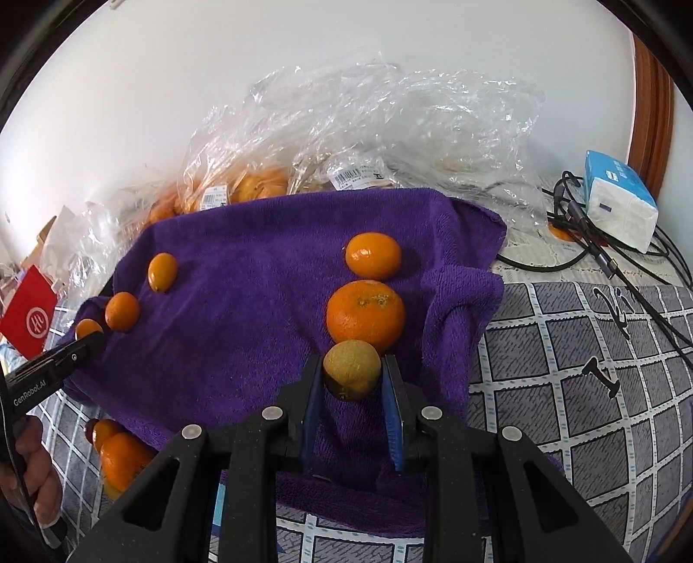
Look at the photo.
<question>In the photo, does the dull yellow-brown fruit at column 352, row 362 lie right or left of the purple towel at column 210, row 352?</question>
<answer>Right.</answer>
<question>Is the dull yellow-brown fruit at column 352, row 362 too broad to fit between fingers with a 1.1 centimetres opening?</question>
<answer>Yep.</answer>
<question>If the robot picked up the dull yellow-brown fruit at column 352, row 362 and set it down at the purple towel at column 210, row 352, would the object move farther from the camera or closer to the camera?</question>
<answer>Farther.</answer>
